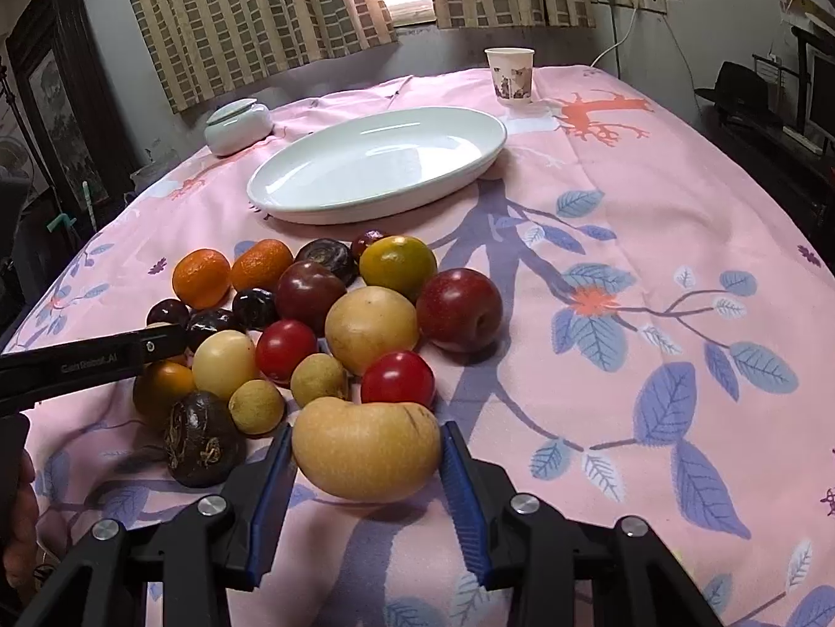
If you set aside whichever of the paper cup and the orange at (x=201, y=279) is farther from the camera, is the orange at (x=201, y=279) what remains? Yes.
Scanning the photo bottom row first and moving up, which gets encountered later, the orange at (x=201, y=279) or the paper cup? The paper cup.
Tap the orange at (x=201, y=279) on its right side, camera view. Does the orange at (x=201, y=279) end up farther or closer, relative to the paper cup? Farther.
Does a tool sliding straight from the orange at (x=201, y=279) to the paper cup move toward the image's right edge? Yes.
